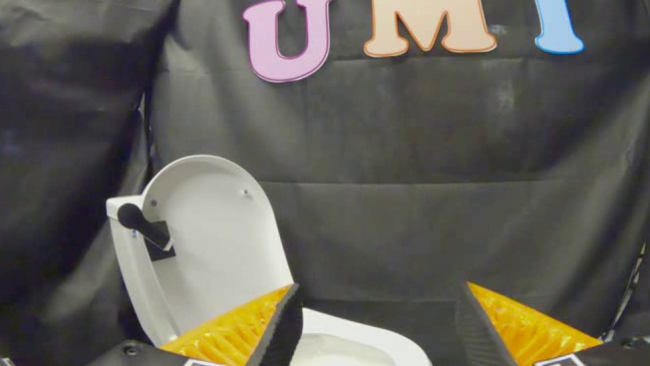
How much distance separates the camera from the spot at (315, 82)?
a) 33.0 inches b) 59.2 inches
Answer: a)
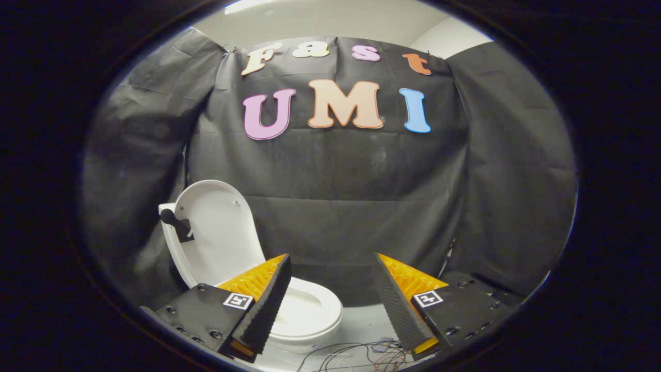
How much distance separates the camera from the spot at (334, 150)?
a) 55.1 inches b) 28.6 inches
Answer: b)
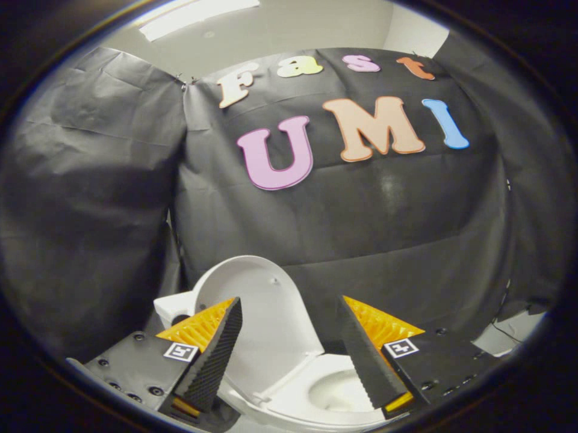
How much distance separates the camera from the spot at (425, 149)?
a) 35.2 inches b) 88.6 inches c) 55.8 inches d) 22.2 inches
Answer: d)
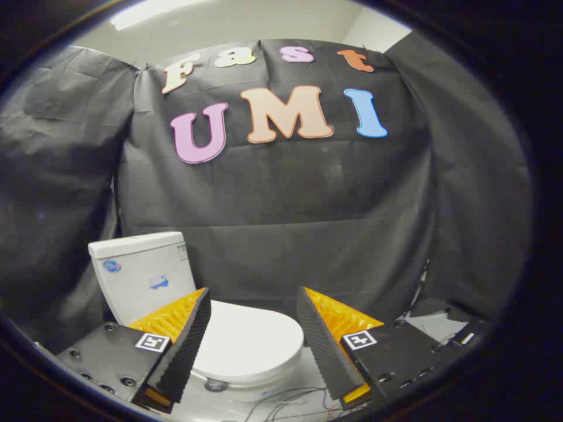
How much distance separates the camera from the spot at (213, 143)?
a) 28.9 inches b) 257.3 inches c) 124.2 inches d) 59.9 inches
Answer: a)
